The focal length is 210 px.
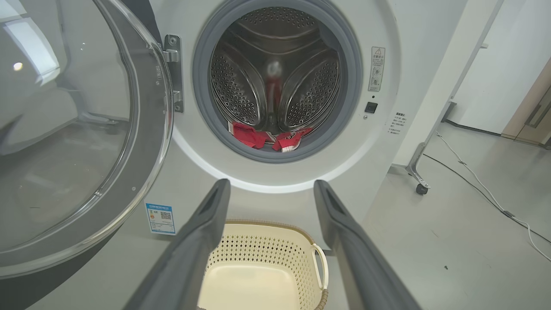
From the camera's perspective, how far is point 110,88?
255 mm

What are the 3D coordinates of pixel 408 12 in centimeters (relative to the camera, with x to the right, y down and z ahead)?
(22.5, -26.2, 34.6)

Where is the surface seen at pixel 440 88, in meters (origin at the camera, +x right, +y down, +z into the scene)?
(0.801, -0.380, 1.005)

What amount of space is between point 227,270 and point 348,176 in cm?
39.0

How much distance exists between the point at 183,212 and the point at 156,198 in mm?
76

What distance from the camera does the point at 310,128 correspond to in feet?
1.588

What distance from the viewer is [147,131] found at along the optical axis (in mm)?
292

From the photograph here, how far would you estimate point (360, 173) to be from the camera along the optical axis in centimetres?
51.2

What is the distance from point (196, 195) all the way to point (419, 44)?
0.569m

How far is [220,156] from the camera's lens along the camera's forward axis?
0.496 m

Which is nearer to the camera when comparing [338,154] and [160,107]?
[160,107]

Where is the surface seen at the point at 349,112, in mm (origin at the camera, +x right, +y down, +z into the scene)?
(154, -114, 445)

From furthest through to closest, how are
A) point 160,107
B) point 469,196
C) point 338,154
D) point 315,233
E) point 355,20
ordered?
1. point 469,196
2. point 315,233
3. point 338,154
4. point 355,20
5. point 160,107

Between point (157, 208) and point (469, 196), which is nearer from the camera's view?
point (157, 208)

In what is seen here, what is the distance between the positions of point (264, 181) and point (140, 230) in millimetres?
370

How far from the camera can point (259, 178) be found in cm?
52.2

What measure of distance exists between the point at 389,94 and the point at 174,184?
1.719 ft

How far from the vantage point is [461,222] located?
3.256 feet

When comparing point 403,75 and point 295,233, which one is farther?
point 295,233

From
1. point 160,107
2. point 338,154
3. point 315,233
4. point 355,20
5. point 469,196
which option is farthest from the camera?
point 469,196

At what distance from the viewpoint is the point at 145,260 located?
50.6cm

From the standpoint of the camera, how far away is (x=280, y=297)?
0.502 metres

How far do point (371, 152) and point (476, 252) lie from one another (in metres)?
0.806
